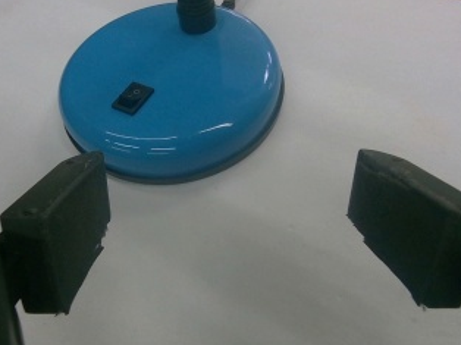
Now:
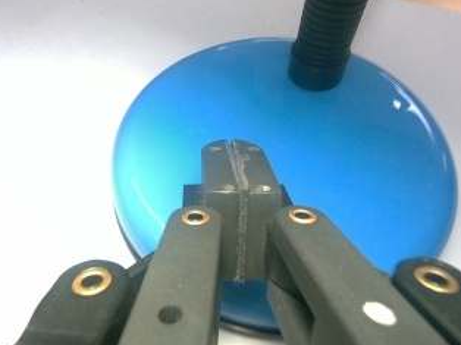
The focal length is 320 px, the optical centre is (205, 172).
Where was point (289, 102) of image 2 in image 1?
[177, 42]
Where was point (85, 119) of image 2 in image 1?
[47, 72]
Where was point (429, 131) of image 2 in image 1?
[267, 53]
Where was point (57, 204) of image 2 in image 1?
[28, 125]
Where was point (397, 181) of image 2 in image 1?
[237, 82]
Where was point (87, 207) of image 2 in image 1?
[48, 125]
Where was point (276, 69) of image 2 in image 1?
[172, 23]
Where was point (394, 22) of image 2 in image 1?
out of view
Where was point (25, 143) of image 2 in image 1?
[5, 90]
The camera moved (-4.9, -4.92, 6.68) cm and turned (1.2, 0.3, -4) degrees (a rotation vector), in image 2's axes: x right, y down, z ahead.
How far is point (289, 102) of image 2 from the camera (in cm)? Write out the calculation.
In image 1: (177, 42)
Lens distortion: small
With the camera's turn undone = (177, 42) rotated by (-1.2, -0.3, 4) degrees = (184, 48)
Shift in x = 184 - 289 = -105 px
Pixels from centre = 184 - 205 = -21 px
Depth = (focal length * move right - pixels from centre * move ahead) / shift = (320 * (-4.9) - (-21) * 6.68) / (-105) = (-1568 - (-140.28)) / (-105) = -1427.72 / (-105) = 13.6 cm
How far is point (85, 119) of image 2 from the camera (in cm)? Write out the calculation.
In image 1: (47, 72)
Lens distortion: small
With the camera's turn undone = (47, 72) rotated by (-1.2, -0.3, 4) degrees = (53, 68)
Shift in y = 68 - 119 = -51 px
Pixels from centre = 68 - 172 = -104 px
Depth = (focal length * move down - pixels from centre * move ahead) / shift = (320 * (-4.92) - (-104) * 6.68) / (-51) = (-1574.4 - (-694.72)) / (-51) = -879.68 / (-51) = 17.2 cm
